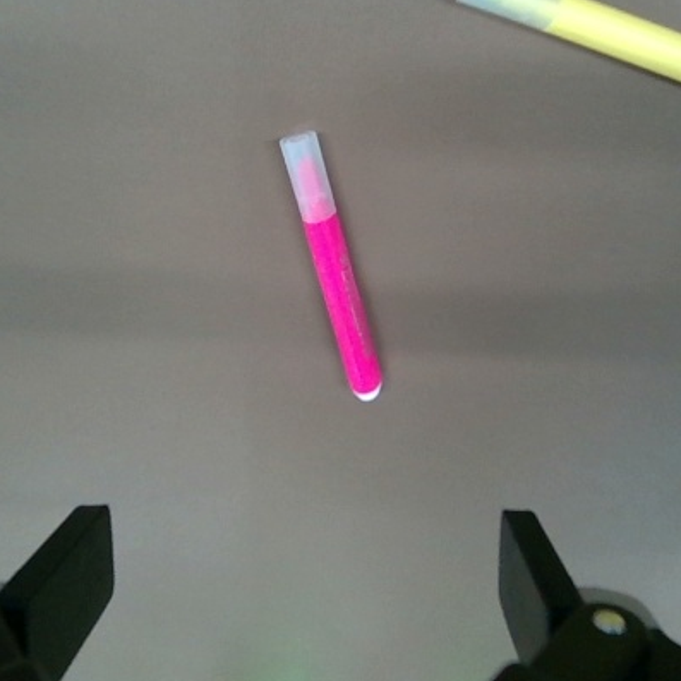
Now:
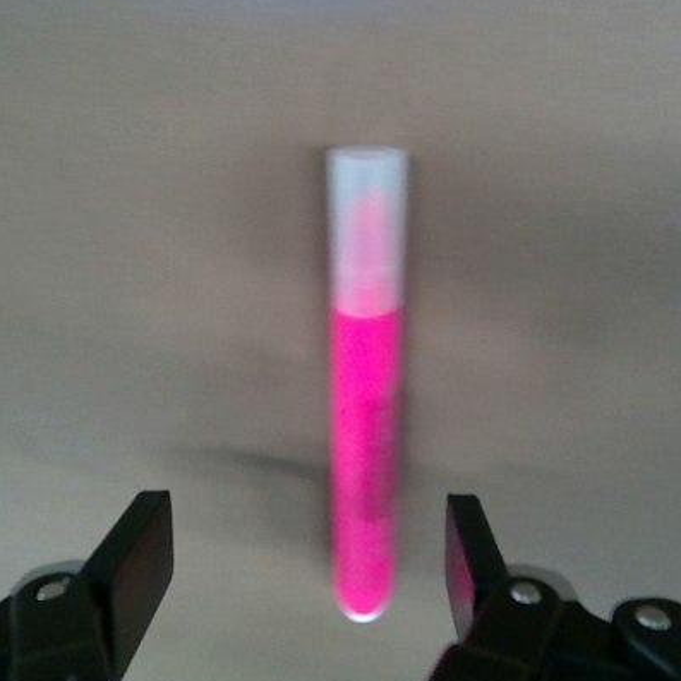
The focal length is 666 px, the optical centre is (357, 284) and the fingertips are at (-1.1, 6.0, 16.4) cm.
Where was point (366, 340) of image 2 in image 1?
[323, 233]
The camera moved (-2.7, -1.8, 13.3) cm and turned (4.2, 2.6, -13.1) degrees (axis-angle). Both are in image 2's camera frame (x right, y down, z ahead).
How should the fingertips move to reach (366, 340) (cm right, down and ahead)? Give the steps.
In image 1: (323, 233)
Lens distortion: small
Corrected for the turn = (323, 233) rotated by (-4.2, -2.6, 13.1) degrees = (300, 272)
Parallax in y = 272 - 340 = -68 px
Pixels from centre = 272 - 284 = -12 px
Depth = (focal length * move down - pixels from centre * move ahead) / parallax = (666 * (-1.8) - (-12) * 13.3) / (-68) = (-1198.8 - (-159.6)) / (-68) = -1039.2 / (-68) = 15.3 cm
Right of the camera = (x - centre x) * depth / focal length = (366 - 357) * 15.3 / 666 = 0.2 cm
Down from the camera = (y - centre y) * depth / focal length = (340 - 284) * 15.3 / 666 = 1.3 cm
Offset = (right, down, depth) - fingertips = (0.2, 1.3, 15.3) - (-1.1, 6.0, 16.4) = (1.3, -4.7, -1.1) cm
Between the fingers? no
